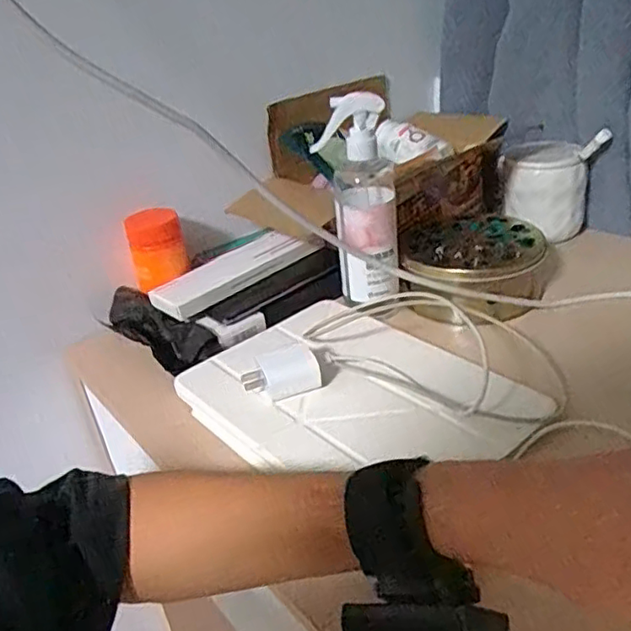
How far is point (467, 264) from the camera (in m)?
0.572
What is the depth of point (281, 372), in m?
0.463
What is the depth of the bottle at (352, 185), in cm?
54.7
